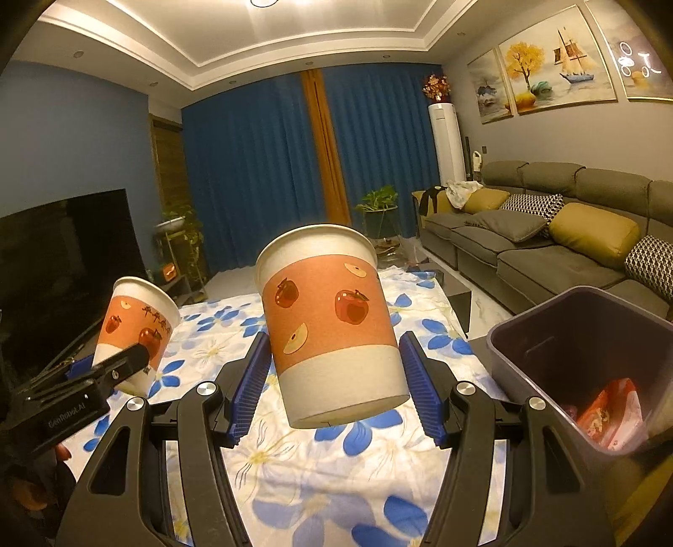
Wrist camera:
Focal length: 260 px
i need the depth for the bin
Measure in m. It's about 0.27 m away.
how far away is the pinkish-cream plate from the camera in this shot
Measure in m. I don't see a pinkish-cream plate.
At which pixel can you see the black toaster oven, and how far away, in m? I can't see the black toaster oven here.
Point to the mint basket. I can't spot any mint basket.
